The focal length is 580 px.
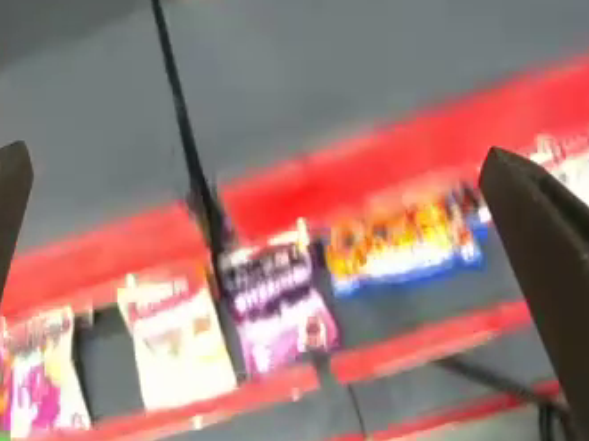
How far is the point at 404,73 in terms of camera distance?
0.963 feet

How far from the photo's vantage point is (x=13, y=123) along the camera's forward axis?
0.342 metres

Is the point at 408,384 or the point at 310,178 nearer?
the point at 310,178

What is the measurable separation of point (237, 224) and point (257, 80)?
0.078 metres

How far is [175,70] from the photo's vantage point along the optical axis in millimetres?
333

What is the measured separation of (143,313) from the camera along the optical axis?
682mm

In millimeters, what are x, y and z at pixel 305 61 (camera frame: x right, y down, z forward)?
(5, -84, 311)

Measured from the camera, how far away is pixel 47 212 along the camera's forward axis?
304 mm

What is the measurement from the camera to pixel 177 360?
2.204 feet

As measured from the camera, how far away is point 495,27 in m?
0.295

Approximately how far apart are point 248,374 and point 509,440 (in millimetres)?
563

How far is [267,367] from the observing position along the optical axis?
65.2cm

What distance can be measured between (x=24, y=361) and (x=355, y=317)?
41.1cm

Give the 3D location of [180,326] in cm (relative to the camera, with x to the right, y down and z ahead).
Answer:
(-13.3, 12.3, 67.4)

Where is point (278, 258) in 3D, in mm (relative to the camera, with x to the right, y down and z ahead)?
(-21, 45, 699)

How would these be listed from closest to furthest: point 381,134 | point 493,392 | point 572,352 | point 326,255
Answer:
point 572,352 → point 381,134 → point 326,255 → point 493,392

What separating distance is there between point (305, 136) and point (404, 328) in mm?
412

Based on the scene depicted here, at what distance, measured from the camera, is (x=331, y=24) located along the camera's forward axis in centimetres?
31.9

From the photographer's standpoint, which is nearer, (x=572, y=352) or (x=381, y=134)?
(x=572, y=352)

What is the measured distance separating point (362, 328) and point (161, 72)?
413 mm

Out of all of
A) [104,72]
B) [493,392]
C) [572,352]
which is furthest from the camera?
[493,392]

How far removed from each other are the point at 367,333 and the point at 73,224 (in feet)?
1.400

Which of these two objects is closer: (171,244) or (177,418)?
(171,244)
